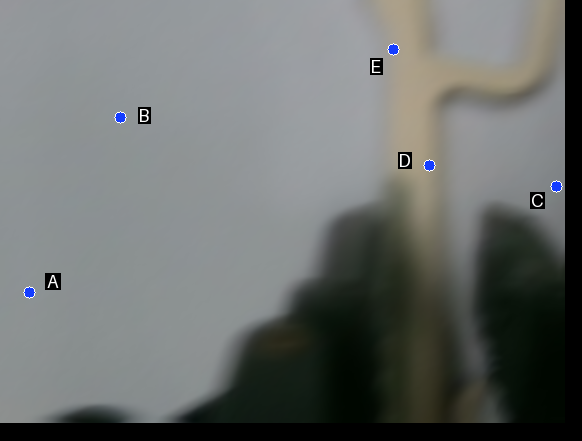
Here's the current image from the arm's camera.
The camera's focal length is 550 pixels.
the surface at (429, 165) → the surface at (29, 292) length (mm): 96
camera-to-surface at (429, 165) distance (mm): 103
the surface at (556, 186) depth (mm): 112
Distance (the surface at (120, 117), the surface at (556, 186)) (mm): 103
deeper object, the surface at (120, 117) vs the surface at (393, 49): surface at (120, 117)
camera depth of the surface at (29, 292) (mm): 137
